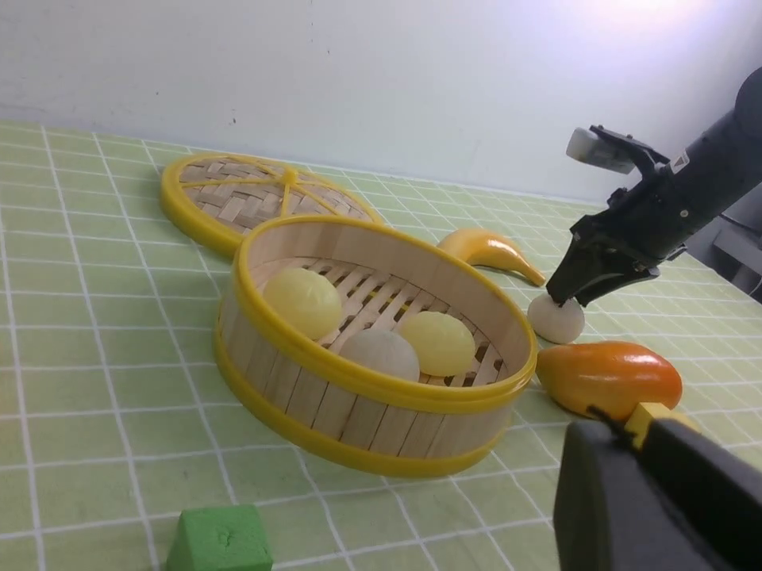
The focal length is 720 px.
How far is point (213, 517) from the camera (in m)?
0.324
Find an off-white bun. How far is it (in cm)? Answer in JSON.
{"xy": [557, 322], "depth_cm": 64.1}
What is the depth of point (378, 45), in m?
0.821
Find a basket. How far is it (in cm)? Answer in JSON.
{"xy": [395, 427], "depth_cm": 41.9}
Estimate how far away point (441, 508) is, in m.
0.430
